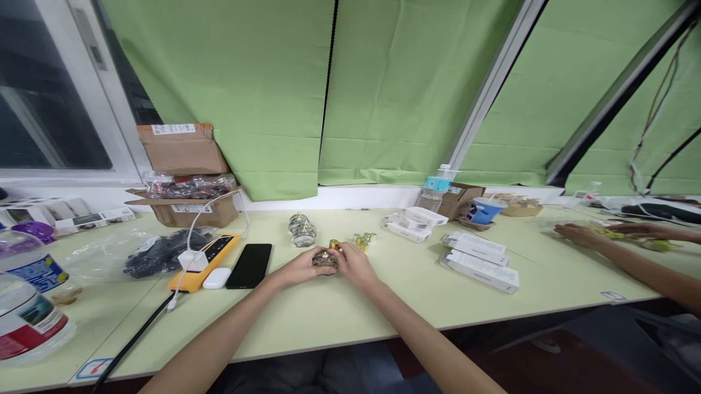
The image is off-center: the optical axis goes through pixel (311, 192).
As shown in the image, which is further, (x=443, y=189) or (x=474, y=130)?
(x=474, y=130)

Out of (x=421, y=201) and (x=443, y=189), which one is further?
(x=421, y=201)

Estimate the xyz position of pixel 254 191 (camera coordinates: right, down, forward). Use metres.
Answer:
(-0.229, -0.008, 0.693)

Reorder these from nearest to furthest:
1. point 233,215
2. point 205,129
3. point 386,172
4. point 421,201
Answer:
point 205,129 < point 233,215 < point 421,201 < point 386,172

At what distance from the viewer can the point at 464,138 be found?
2.627 ft

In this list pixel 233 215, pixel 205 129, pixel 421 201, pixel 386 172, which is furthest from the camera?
pixel 386 172

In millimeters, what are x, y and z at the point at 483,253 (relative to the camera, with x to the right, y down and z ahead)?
(468, 215, 467)

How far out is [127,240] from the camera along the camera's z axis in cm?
50.0

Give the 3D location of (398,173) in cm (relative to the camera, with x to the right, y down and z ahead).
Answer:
(45.8, -14.2, 90.5)

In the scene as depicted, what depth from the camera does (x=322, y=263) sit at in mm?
413

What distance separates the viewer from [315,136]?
2.244ft

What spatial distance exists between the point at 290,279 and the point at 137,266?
360 mm

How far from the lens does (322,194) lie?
0.773 meters

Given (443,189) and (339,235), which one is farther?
(443,189)

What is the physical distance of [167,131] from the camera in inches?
21.61

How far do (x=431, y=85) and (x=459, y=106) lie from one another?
0.202 m

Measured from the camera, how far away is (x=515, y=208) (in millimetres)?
818

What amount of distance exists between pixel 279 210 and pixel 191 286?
1.485ft

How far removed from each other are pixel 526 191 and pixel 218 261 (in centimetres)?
153.9

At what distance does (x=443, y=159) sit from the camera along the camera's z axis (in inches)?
35.34

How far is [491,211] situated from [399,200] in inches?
12.60

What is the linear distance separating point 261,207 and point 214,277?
0.401m

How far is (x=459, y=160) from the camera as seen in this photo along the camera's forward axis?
86.4cm
